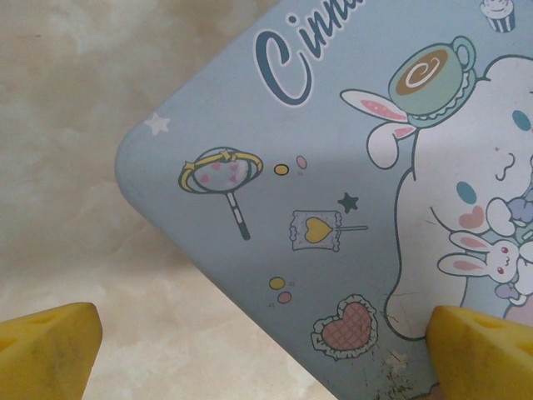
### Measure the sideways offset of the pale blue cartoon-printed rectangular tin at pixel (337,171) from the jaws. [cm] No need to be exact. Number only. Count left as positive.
-2

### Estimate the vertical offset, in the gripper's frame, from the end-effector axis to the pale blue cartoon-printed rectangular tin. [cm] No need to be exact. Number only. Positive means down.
-4

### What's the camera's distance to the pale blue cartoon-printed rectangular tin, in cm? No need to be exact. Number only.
9

